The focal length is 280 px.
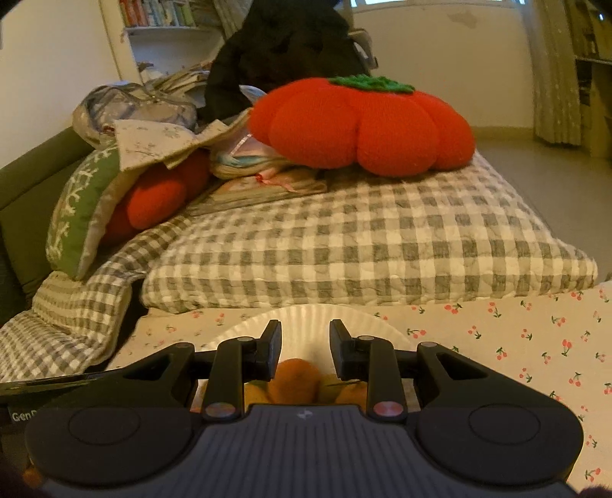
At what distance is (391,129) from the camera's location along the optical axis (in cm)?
30.3

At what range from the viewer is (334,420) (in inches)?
2.09

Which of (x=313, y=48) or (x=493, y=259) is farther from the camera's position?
(x=313, y=48)

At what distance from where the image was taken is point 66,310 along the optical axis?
389 millimetres

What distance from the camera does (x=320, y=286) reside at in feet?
0.948

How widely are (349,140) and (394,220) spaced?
11.3 centimetres

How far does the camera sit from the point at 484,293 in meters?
0.237

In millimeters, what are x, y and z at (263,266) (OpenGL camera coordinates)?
(-44, -6, -311)

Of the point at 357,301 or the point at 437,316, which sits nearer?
the point at 437,316

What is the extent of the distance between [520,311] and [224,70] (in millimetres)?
1127

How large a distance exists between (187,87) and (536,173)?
1.769 metres

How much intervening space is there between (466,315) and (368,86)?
33.6cm

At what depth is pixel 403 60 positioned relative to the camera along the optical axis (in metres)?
1.470

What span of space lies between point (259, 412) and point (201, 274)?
302mm

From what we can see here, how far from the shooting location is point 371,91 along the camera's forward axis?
1.135 ft

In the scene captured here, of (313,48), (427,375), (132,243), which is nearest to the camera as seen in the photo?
(427,375)

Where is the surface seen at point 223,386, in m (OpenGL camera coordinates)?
(-0.021, -0.032, -0.066)

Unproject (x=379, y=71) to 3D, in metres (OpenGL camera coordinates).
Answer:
(0.513, 1.271, -1.567)

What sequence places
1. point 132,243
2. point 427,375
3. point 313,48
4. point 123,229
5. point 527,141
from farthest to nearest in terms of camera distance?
point 527,141 → point 313,48 → point 123,229 → point 132,243 → point 427,375

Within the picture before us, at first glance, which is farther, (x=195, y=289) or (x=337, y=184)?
(x=337, y=184)

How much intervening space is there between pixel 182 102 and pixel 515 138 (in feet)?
6.832

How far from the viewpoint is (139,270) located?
0.405m

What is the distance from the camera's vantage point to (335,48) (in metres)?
0.725
